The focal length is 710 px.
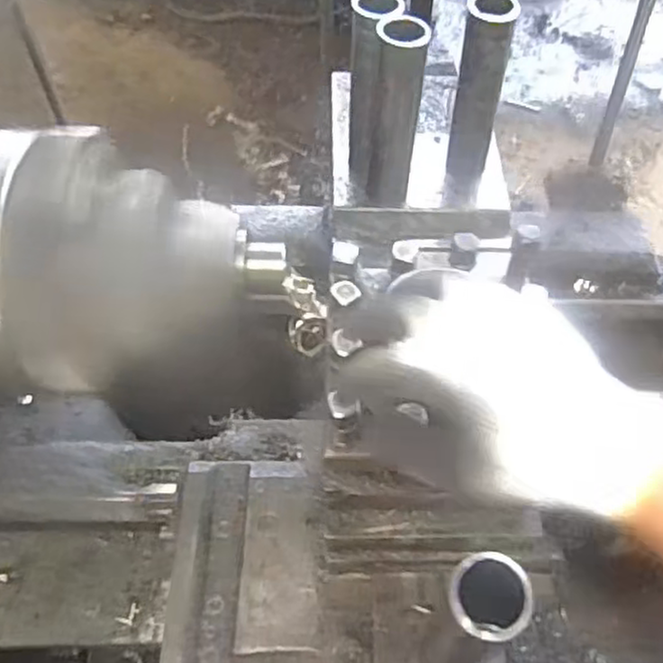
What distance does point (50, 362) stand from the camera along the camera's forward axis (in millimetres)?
530

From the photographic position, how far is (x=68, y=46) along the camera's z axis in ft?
7.379

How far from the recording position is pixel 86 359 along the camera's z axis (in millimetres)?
540

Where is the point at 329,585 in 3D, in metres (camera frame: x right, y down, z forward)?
(-0.001, 0.201, 0.579)

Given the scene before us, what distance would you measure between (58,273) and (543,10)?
2426mm

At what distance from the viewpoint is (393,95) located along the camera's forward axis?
2.024ft

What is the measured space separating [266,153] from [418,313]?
1713 mm

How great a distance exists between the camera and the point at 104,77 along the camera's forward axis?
2215 mm

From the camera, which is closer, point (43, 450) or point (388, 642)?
point (388, 642)

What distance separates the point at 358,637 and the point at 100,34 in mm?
2214

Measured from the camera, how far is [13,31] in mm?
913

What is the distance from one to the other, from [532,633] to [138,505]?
34.6 cm

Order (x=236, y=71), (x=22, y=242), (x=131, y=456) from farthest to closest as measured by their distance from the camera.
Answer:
(x=236, y=71)
(x=131, y=456)
(x=22, y=242)

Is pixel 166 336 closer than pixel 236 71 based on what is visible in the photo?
Yes

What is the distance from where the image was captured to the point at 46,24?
2.218m

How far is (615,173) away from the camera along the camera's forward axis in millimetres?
799

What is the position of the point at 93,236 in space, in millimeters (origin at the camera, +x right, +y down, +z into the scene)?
(-171, -70, 531)

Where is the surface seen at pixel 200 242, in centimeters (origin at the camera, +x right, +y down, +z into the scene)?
(-9.9, -6.8, 55.4)

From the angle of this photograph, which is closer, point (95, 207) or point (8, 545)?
point (95, 207)

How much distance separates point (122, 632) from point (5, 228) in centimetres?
37.6

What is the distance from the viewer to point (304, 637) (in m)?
0.558

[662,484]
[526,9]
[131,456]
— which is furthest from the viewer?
[526,9]

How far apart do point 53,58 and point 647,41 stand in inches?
79.03
